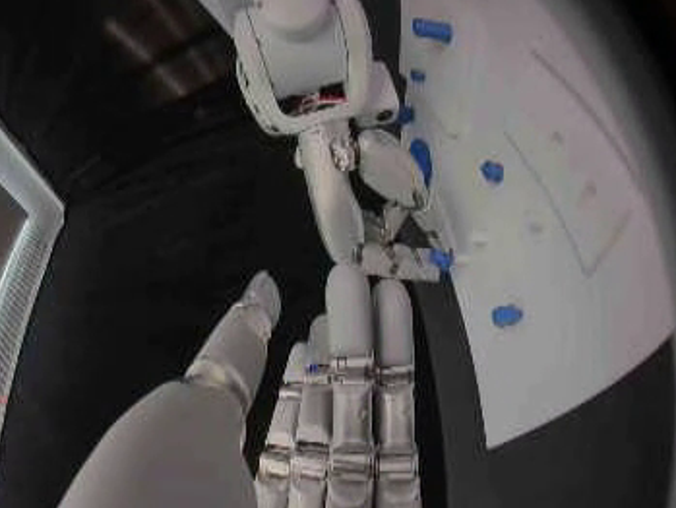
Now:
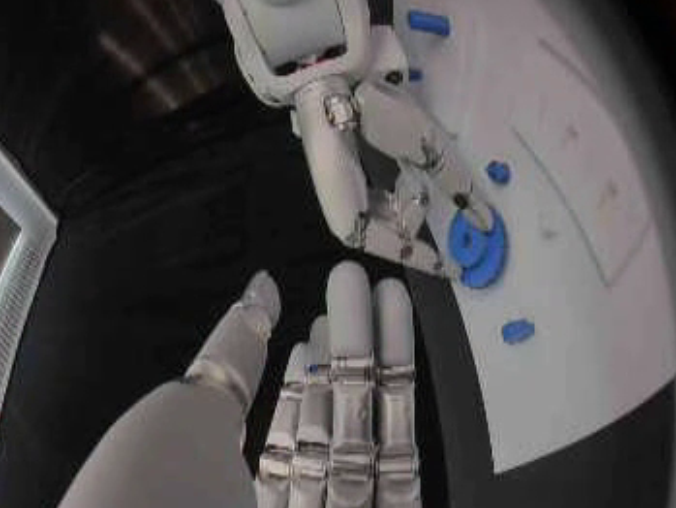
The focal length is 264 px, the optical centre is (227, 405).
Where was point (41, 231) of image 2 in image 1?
[49, 217]
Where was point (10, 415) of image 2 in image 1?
[18, 399]
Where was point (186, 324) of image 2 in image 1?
[193, 310]
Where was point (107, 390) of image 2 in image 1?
[115, 374]
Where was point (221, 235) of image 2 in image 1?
[228, 223]
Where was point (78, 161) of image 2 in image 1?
[84, 148]
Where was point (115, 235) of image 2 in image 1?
[122, 221]
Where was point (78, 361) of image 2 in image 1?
[86, 345]
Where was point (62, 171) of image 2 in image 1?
[69, 158]
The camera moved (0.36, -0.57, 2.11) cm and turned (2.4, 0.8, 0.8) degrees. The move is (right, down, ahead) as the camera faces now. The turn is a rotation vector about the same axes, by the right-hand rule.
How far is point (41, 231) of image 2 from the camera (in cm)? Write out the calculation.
Match in image 1: (49, 217)
Lens distortion: too large to triangulate
Depth by eye ≈ 121.7 cm
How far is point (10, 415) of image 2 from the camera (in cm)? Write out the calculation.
Match in image 1: (18, 399)
Lens distortion: too large to triangulate
Depth by eye ≈ 94.5 cm
